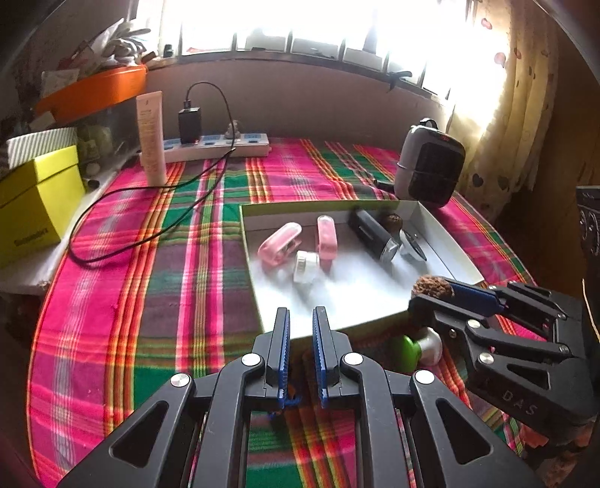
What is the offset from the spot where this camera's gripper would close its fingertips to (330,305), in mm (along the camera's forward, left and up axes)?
(66, -26, -9)

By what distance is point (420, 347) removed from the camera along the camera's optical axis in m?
0.150

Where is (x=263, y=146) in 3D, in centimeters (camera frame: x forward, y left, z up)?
(39.0, 6.7, 19.9)

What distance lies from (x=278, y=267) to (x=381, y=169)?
1.192 feet

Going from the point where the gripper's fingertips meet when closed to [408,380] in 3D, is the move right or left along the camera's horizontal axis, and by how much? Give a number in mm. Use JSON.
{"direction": "right", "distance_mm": 39}

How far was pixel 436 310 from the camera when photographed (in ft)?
0.390

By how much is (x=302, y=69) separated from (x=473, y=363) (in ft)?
2.084

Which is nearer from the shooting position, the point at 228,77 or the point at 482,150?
the point at 228,77

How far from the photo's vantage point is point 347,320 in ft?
0.618

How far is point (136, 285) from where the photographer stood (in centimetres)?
17.9

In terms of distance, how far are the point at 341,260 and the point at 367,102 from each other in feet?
1.771

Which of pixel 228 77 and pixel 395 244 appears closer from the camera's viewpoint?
pixel 395 244

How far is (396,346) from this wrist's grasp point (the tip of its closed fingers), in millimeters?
87

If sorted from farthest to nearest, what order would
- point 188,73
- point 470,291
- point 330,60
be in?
point 330,60, point 188,73, point 470,291

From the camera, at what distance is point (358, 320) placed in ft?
0.623

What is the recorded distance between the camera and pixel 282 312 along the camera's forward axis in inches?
4.45

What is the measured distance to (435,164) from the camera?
295 millimetres

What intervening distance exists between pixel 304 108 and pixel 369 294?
1.709 feet

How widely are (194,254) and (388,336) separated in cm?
19.9

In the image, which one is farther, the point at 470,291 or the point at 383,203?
the point at 383,203

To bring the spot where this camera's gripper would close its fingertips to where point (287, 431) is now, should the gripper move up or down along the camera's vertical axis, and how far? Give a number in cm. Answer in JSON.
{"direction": "down", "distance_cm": 8.3}

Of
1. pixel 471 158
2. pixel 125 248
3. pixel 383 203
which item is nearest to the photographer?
pixel 125 248

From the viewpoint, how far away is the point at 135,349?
0.456 feet

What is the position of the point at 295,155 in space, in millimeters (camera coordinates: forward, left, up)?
(425, 9, 195)

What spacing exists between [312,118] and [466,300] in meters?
0.575

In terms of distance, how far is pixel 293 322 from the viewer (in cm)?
18.0

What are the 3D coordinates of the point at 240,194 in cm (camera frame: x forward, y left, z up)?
(29.9, 8.1, 8.2)
